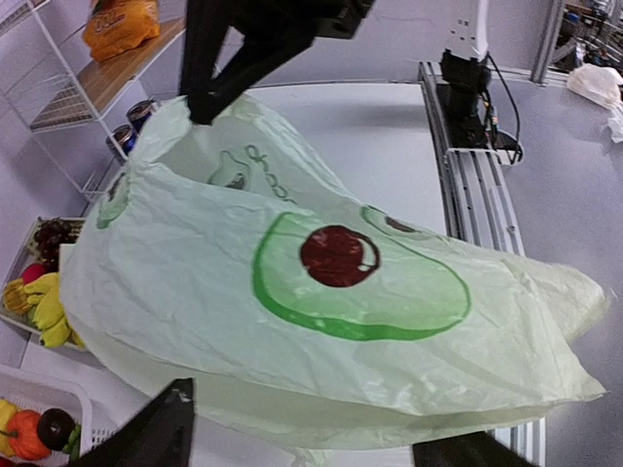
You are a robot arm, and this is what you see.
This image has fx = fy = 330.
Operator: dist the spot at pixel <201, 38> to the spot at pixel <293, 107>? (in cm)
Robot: Around 57.6 cm
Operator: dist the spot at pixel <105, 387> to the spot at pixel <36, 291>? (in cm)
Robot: Around 18.7 cm
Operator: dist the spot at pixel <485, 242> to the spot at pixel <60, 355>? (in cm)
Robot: Around 69.6 cm
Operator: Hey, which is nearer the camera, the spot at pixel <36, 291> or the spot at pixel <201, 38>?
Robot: The spot at pixel <201, 38>
